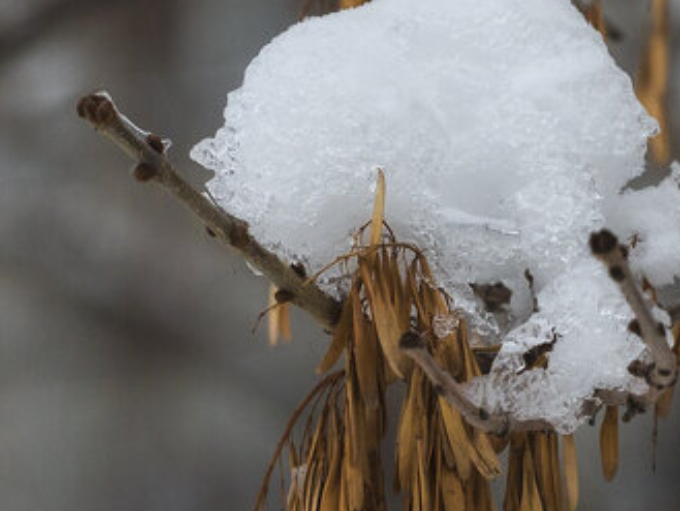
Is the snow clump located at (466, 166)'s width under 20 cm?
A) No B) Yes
B
